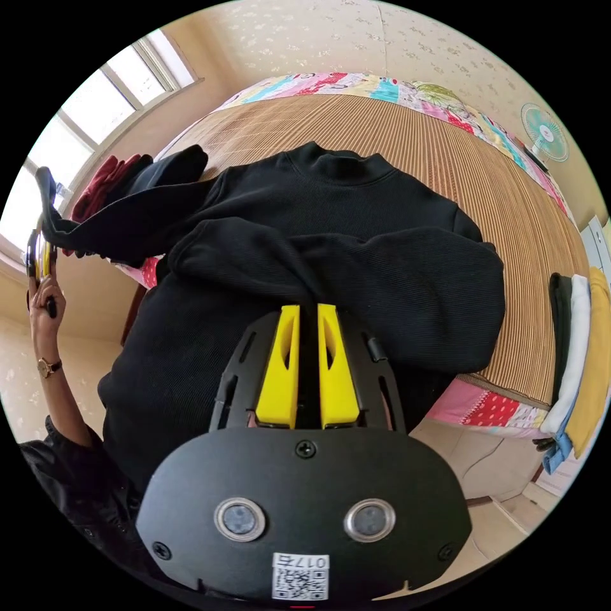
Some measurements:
- estimated depth of pixel (437, 195): 190 mm
- pixel (301, 189) observed depth: 222 mm
- 3D dist pixel (360, 382) to pixel (437, 195): 297 mm
